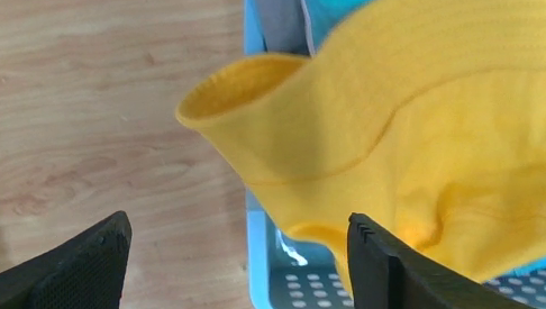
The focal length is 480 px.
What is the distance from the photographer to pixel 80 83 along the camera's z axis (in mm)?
344

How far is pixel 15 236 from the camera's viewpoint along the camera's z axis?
34.4cm

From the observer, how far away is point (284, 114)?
186mm

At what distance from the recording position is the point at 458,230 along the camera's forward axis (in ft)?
0.81

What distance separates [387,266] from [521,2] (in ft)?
0.62

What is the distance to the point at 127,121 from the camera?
34.7cm

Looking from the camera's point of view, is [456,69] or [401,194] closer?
[456,69]

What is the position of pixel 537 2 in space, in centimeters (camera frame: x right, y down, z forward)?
(12.9, -7.4, 23.8)

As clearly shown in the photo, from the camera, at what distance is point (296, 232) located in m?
0.24

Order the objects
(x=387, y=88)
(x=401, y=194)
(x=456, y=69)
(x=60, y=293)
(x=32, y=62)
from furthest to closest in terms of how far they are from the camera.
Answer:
(x=32, y=62) > (x=401, y=194) > (x=456, y=69) > (x=387, y=88) > (x=60, y=293)

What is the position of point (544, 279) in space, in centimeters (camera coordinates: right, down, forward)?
(18.2, 8.4, 32.6)

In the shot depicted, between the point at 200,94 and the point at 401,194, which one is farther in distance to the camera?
the point at 401,194

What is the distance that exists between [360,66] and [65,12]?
0.803 ft

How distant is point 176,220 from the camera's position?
351 mm

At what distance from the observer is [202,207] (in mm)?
352

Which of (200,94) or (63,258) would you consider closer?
(63,258)

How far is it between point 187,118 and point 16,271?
4.85 inches

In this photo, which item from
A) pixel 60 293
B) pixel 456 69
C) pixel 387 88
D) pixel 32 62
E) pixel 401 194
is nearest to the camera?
pixel 60 293

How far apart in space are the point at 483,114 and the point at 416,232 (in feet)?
0.23

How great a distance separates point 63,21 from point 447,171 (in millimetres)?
277

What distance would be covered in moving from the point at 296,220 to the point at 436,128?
0.277ft

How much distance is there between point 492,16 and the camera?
0.773ft

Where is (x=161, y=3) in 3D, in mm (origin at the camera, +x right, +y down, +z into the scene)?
(-80, -108, 346)
